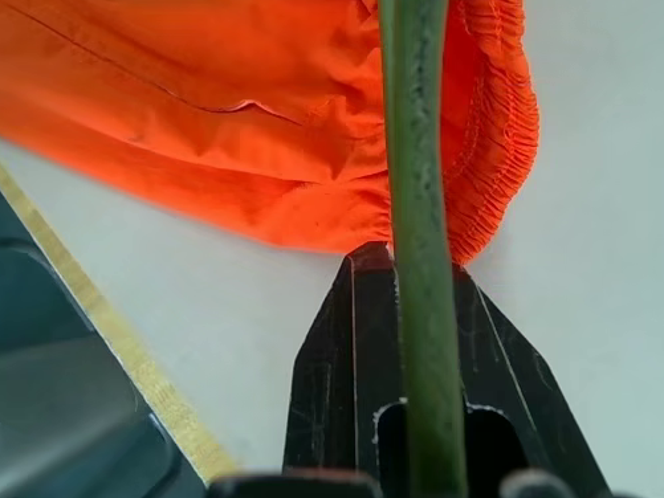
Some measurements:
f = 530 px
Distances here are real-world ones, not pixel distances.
<question>dist point (x=98, y=250) to point (x=153, y=270)?</question>
<answer>2.5 centimetres</answer>
<question>dist point (x=330, y=170) to point (x=361, y=16)?</question>
<answer>5.5 centimetres</answer>
<question>dist point (x=330, y=488) to point (x=260, y=48)?</question>
<answer>17.3 centimetres</answer>
<question>For this photo, is point (x=260, y=48) or point (x=98, y=250) closer to the camera?</question>
<answer>point (x=260, y=48)</answer>
